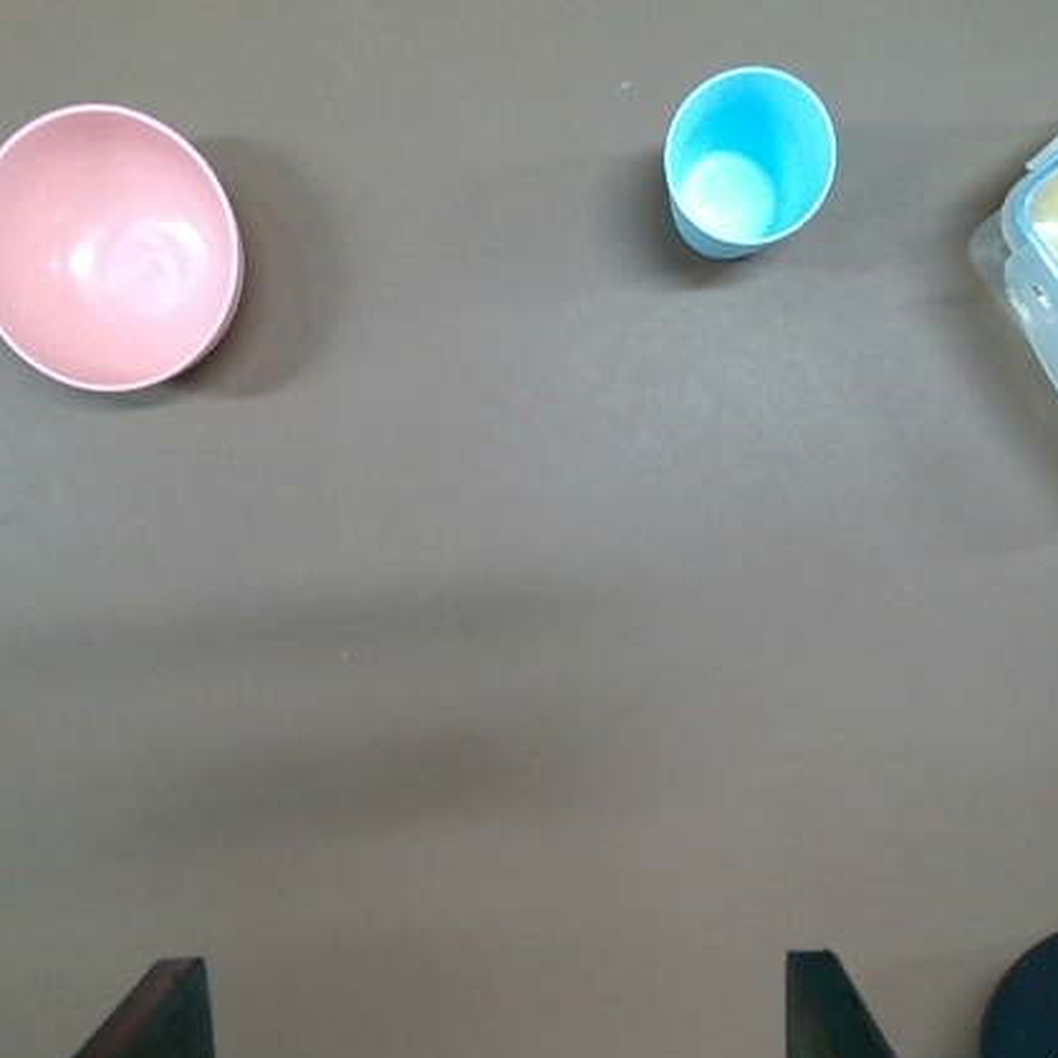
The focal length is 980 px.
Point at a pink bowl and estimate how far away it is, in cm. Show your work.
Location: (104, 246)
Edge pixels: (9, 345), (200, 154)
Size in pixels = √((200 - 9)² + (345 - 154)²) = 270 px
Real size ≈ 13.4 cm
Distance = focal length × real size / size in pixels = 980 × 13.4 / 270 = 48.6 cm
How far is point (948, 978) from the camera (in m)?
0.571
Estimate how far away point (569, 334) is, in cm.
52.1
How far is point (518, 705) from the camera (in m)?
0.552
